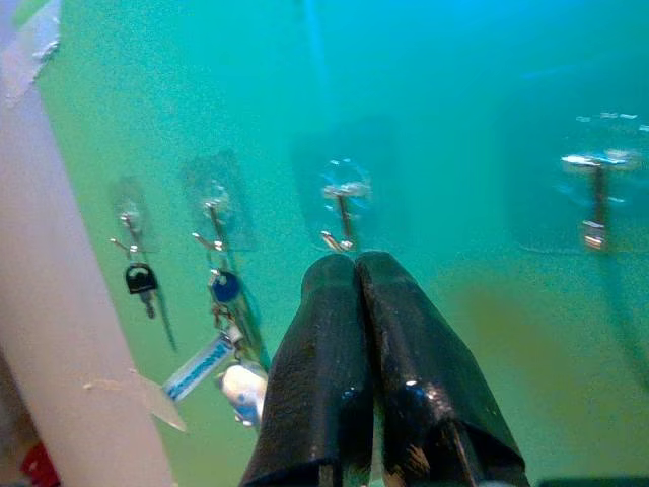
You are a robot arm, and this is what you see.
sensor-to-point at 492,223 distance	13.7 centimetres.
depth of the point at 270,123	18.6 centimetres.
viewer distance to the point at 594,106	10.9 centimetres.
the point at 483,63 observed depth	12.4 centimetres.
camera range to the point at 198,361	25.6 centimetres.
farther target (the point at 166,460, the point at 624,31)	The point at 166,460.
